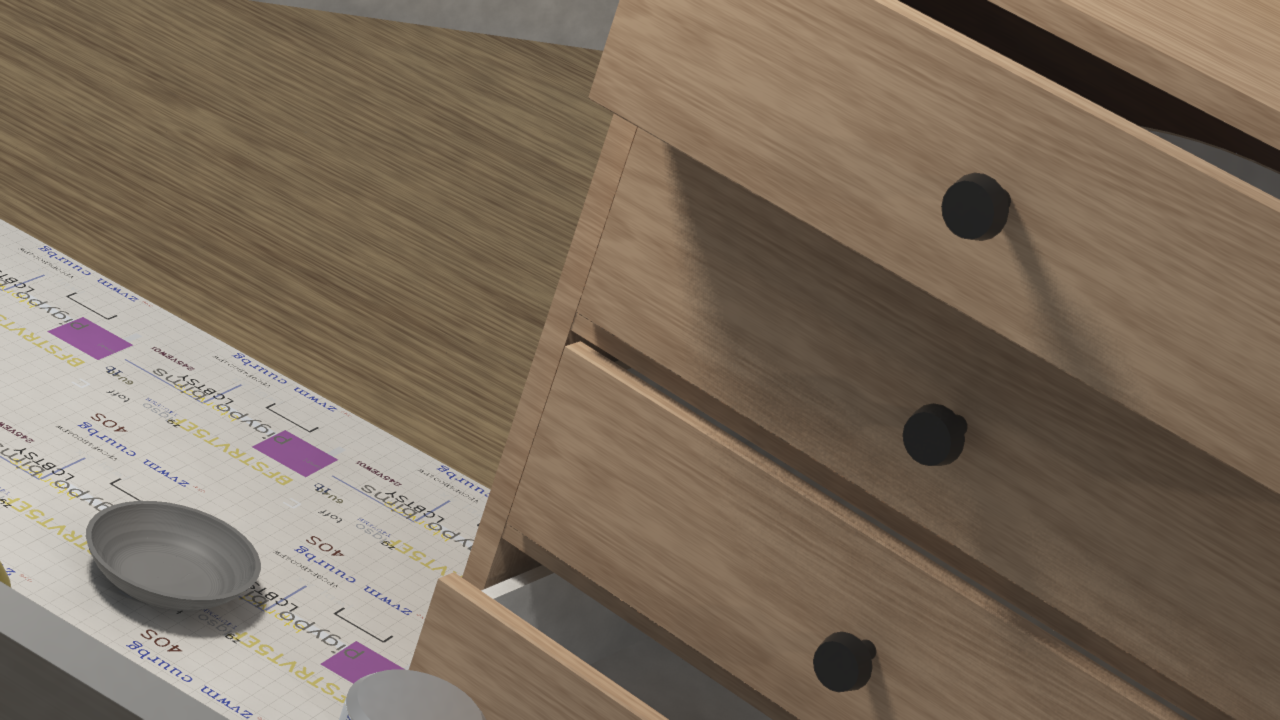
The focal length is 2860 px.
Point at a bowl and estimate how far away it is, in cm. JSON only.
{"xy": [172, 554], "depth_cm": 155.3}
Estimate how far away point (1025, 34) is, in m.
1.407
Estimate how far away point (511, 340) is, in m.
3.470
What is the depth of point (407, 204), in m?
3.734
